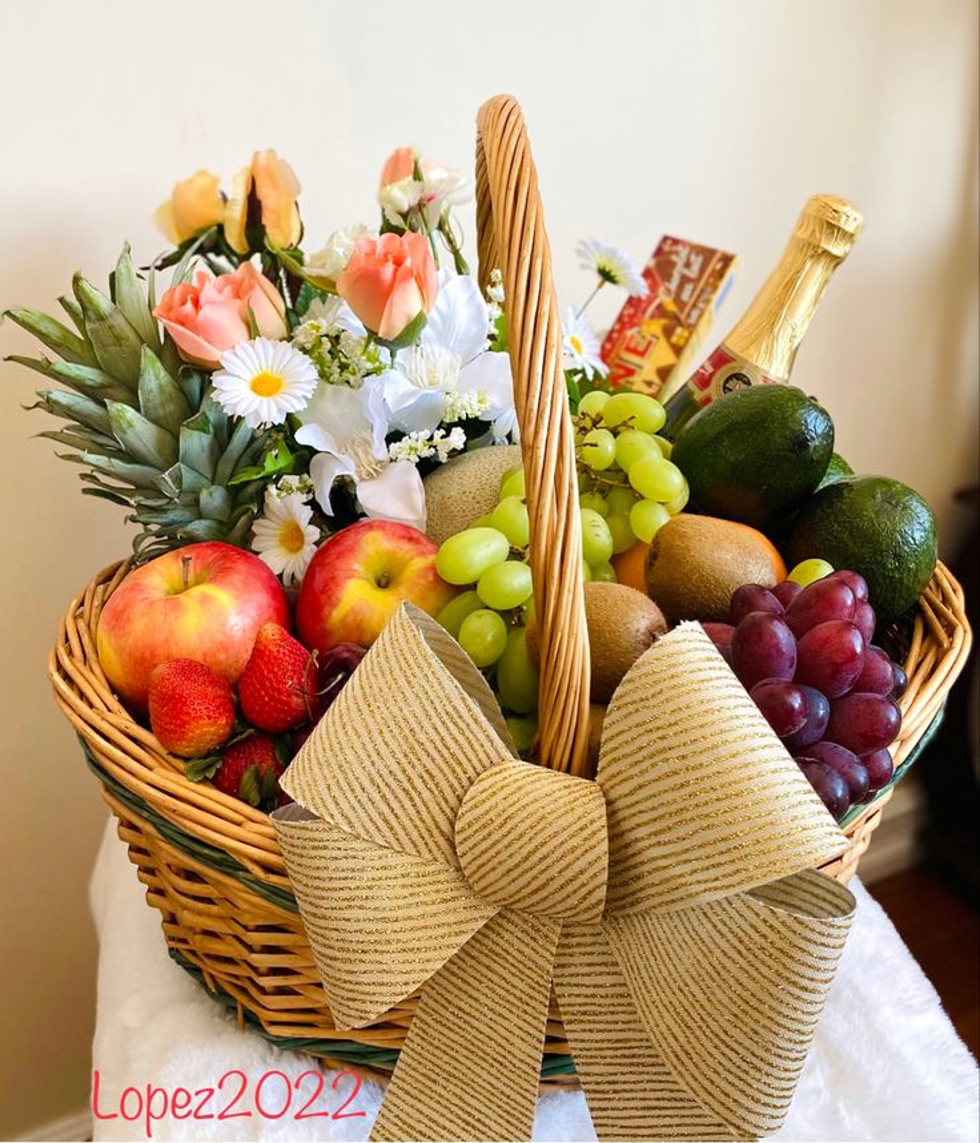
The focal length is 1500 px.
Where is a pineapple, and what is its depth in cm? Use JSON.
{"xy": [145, 419], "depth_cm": 73.4}
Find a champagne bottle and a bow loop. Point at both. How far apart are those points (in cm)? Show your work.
Champagne bottle: pixel (774, 312), depth ≈ 82.7 cm
Bow loop: pixel (701, 785), depth ≈ 55.6 cm
Offset across the image ≈ 23.5 cm
Depth offset = 82.7 − 55.6 = 27.1 cm
Straight-line distance = √(offset across the image² + depth offset²) = √(23.5² + 27.1²) = 35.9 cm
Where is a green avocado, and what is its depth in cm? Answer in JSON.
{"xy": [755, 454], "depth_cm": 72.3}
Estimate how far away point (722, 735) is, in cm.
55.5
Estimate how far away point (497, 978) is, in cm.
59.2
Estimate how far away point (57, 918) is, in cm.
100.4
